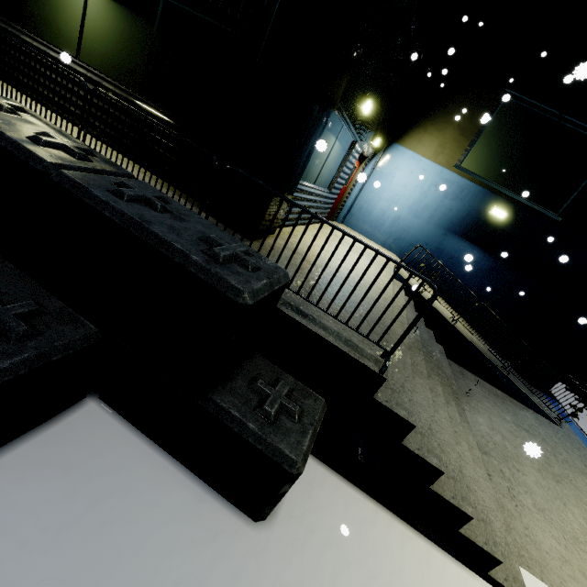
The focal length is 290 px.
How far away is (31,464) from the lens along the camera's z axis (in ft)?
7.16

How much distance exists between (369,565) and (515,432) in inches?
241

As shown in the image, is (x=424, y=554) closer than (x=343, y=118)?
Yes

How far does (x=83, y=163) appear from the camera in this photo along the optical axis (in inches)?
108

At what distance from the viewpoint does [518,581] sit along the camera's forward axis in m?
3.17

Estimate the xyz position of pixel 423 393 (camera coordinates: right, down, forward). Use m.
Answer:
(1.83, 1.42, 4.15)

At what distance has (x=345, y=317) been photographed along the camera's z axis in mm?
3736

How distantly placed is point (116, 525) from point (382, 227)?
38.7 ft

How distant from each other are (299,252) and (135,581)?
447 cm

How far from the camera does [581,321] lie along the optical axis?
735 centimetres

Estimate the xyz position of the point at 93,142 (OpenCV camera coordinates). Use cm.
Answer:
(-349, -263, 511)

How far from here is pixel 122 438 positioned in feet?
8.61

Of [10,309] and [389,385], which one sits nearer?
[10,309]

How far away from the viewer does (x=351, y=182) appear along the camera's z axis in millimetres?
10734

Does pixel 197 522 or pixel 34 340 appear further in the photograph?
pixel 197 522

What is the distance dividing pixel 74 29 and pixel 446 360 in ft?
34.8

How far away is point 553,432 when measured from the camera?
7898mm

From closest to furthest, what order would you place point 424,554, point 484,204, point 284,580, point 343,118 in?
point 284,580 → point 424,554 → point 343,118 → point 484,204

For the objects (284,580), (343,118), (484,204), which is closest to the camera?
(284,580)

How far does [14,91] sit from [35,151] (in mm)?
5147

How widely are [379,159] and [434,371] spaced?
8.83 m

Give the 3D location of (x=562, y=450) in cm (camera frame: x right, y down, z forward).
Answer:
(658, 384, 717)

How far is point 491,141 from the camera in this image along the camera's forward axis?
33.6 feet
